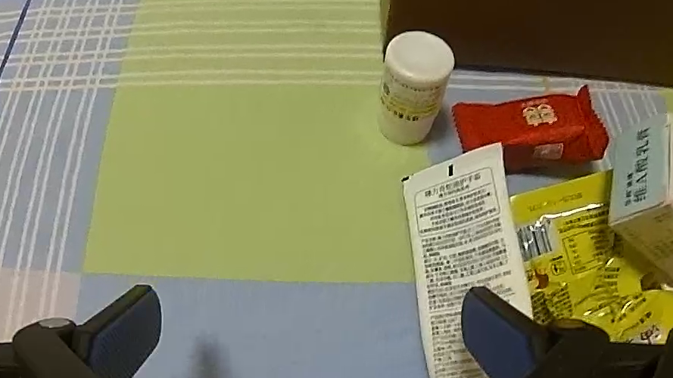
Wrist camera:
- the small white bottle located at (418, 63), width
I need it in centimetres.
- 2.6 centimetres
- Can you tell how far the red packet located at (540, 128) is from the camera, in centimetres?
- 22.6 centimetres
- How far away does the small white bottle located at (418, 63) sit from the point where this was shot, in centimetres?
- 21.8 centimetres
